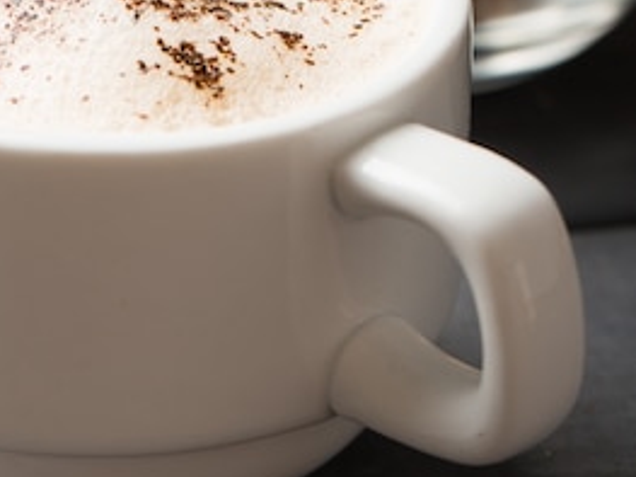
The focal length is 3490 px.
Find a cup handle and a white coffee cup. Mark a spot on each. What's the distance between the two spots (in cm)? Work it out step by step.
Cup handle: pixel (499, 286), depth ~ 38.8 cm
White coffee cup: pixel (146, 260), depth ~ 39.0 cm
Difference across the image ~ 3.9 cm
Depth difference = 39.0 - 38.8 = 0.2 cm
Straight-line distance = sqrt(difference across the image**2 + depth difference**2) = sqrt(3.9**2 + 0.2**2) = 3.9 cm
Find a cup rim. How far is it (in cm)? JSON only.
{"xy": [100, 141], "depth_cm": 38.6}
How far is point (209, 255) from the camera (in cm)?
39.2
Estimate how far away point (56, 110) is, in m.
0.40
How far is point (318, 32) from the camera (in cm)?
41.4
